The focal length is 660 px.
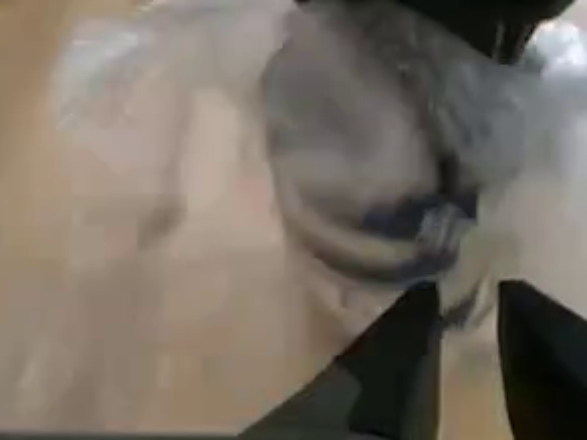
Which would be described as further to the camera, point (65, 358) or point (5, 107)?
point (5, 107)

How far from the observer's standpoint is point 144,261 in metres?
0.278

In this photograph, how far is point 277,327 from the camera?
0.249 meters

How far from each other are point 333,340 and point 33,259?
0.428ft

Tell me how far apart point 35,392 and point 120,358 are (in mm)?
29

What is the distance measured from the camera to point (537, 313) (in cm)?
8.9

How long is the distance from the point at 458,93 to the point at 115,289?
6.89 inches

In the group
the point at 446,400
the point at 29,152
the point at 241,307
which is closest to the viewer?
the point at 446,400

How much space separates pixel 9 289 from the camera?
27.7 cm

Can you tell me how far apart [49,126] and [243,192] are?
0.113 meters

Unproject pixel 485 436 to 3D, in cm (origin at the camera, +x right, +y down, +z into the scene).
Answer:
(6.4, 7.2, 21.1)

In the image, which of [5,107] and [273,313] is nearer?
[273,313]

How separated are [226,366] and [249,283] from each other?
0.037 m

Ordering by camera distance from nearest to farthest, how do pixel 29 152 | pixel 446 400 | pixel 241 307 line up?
pixel 446 400 < pixel 241 307 < pixel 29 152

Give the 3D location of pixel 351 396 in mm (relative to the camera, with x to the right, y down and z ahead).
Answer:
(6, 19, 69)

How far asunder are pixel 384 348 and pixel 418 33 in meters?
0.081

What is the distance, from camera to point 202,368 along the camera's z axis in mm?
242

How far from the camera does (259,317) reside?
0.830 feet

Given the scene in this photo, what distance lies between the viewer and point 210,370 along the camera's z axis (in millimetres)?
241

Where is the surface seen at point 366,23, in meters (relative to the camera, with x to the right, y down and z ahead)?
(0.016, -0.043, 0.141)

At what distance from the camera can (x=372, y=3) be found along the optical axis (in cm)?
13.8

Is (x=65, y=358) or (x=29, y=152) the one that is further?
(x=29, y=152)

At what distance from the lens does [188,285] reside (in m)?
0.268
